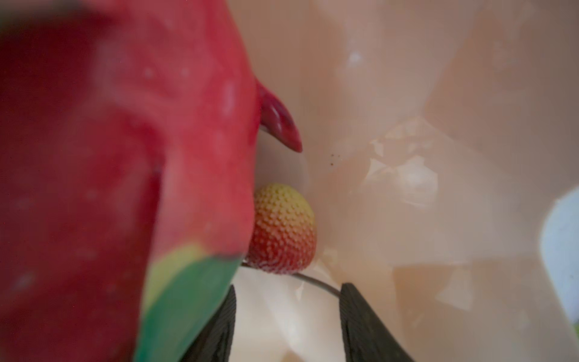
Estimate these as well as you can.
| end effector tip to the small strawberry distance (centimeters) | 2.3 |
